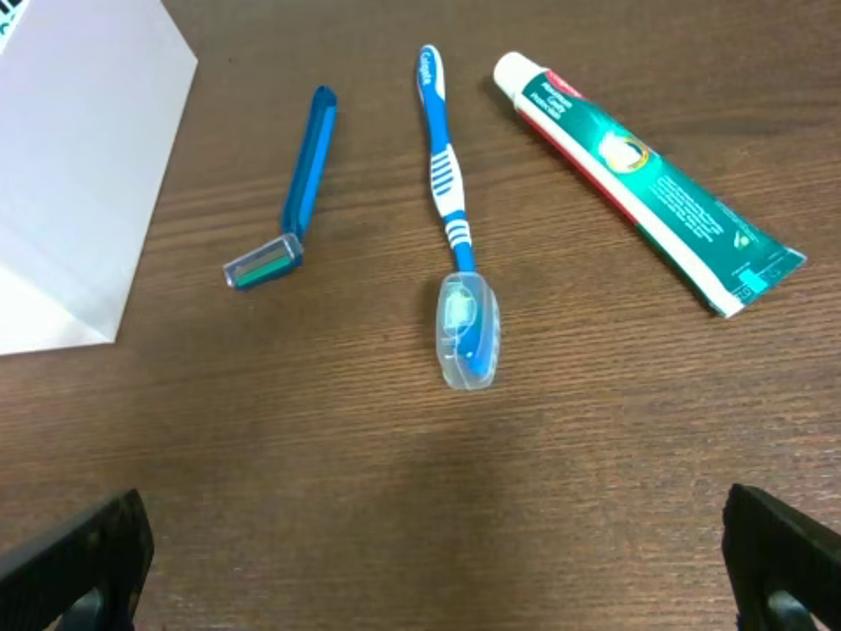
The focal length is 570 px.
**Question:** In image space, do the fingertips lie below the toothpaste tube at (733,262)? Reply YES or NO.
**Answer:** YES

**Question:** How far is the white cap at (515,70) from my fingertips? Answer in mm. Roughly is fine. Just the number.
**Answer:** 207

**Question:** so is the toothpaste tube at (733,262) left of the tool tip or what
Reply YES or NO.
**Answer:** NO

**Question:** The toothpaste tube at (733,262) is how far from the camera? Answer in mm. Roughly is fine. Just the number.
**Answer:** 191

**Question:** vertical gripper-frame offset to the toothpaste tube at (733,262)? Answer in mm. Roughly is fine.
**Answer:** 8 up

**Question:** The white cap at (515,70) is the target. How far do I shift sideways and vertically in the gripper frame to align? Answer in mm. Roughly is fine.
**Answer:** 39 right; 65 up

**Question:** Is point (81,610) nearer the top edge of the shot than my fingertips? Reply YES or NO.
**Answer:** NO

